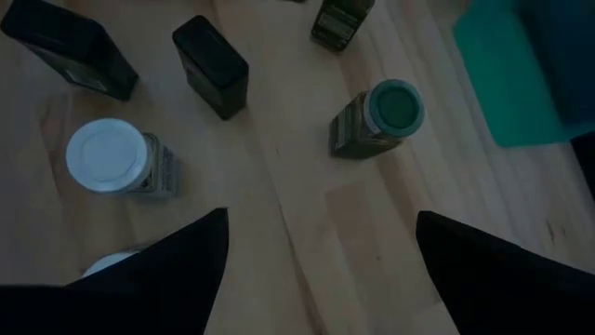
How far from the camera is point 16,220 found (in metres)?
0.25

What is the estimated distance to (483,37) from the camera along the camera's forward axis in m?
0.34

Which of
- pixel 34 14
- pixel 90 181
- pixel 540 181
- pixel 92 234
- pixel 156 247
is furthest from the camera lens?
pixel 540 181

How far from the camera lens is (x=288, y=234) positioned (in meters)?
0.30

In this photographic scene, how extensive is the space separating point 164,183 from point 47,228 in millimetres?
123

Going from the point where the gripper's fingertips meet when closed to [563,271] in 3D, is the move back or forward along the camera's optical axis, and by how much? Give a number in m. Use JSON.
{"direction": "back", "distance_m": 0.046}

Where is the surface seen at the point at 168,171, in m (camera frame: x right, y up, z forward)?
(-0.107, -0.002, 0.246)

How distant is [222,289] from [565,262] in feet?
1.32

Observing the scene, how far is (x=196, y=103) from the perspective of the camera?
0.30 metres

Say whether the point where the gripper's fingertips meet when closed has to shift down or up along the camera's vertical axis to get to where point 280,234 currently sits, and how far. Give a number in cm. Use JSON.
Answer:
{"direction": "down", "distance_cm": 4.6}

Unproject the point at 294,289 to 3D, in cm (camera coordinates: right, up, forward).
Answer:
(-0.5, -11.8, 29.4)

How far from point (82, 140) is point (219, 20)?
20.3cm

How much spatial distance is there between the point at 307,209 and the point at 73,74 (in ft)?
0.78

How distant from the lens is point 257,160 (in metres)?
0.30

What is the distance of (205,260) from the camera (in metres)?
0.08

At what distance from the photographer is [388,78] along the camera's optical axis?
348 millimetres

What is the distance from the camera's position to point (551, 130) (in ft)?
1.00

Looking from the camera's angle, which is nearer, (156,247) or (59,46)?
(156,247)

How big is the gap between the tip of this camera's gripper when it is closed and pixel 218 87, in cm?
15.9

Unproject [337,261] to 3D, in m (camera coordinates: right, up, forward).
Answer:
(0.039, -0.094, 0.306)

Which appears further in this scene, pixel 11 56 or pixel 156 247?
pixel 11 56

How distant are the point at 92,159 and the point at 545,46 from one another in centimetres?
50.3

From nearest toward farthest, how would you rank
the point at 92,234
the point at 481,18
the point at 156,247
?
the point at 156,247
the point at 92,234
the point at 481,18

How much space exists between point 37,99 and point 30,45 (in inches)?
3.38

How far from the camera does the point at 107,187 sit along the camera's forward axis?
0.18 metres

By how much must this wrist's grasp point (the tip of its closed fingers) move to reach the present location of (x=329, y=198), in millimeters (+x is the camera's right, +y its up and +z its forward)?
(21, -12, 205)

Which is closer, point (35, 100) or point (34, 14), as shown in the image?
point (34, 14)
